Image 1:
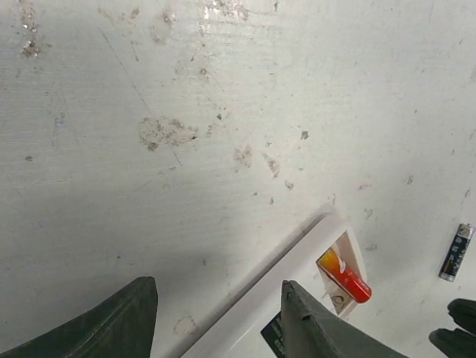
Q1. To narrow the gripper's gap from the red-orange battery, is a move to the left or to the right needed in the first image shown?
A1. right

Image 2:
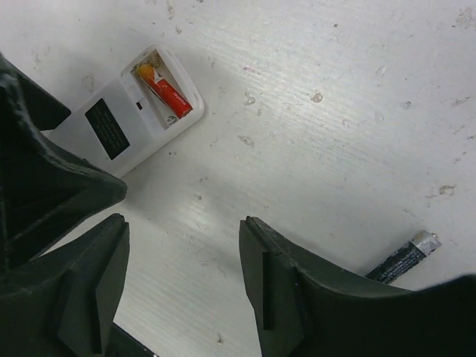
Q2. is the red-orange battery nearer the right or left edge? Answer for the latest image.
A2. left

